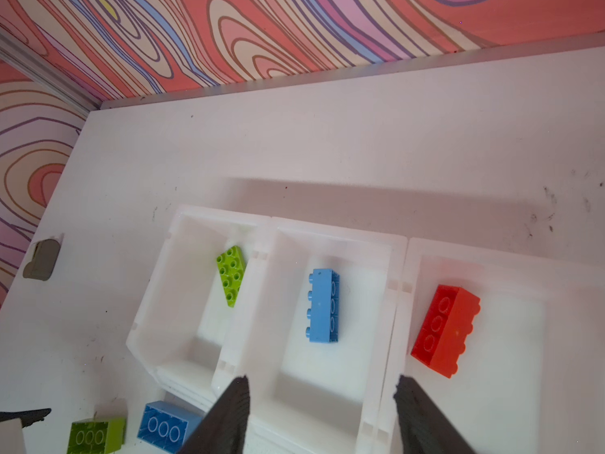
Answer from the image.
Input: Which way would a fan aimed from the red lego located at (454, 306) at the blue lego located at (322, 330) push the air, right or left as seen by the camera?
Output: Left
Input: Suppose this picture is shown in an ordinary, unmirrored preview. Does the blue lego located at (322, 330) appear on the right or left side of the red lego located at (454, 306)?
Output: Left
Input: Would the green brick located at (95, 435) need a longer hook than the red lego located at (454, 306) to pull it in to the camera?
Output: Yes
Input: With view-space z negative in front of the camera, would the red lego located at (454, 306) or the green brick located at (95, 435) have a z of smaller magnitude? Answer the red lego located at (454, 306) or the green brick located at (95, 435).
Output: The red lego
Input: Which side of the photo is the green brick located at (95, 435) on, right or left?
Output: Left
